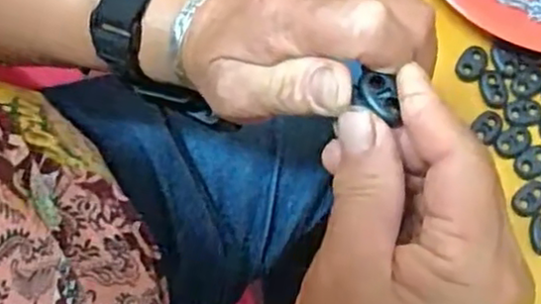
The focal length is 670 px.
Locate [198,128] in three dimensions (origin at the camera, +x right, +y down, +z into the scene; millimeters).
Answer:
(-46, -16, 441)

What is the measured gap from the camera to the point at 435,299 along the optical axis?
193 mm

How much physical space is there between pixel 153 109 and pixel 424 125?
0.841 ft

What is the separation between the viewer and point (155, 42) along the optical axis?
1.006ft

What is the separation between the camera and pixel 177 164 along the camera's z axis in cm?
44.8

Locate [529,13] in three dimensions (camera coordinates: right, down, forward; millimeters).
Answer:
(150, -80, 375)

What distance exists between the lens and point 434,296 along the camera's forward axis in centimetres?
19.3

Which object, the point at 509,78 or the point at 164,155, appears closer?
the point at 509,78

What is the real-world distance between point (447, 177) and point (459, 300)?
3.7 cm

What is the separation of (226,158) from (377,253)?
0.248 meters

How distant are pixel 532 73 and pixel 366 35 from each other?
0.632 feet

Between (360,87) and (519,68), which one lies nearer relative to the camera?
(360,87)

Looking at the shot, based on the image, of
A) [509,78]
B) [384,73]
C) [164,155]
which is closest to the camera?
[384,73]

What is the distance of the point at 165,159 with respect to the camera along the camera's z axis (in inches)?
17.61

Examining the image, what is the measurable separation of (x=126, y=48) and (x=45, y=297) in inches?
4.77

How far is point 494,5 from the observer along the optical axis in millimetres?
374

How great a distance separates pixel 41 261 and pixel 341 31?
134 mm

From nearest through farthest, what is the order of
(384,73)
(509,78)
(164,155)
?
(384,73) → (509,78) → (164,155)

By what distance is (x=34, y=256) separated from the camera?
0.247 m

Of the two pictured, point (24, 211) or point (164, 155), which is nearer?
point (24, 211)

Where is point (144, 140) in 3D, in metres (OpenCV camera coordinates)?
(-0.081, -0.008, 0.444)

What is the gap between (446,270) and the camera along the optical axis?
0.194 meters

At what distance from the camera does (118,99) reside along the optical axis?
43.6 centimetres
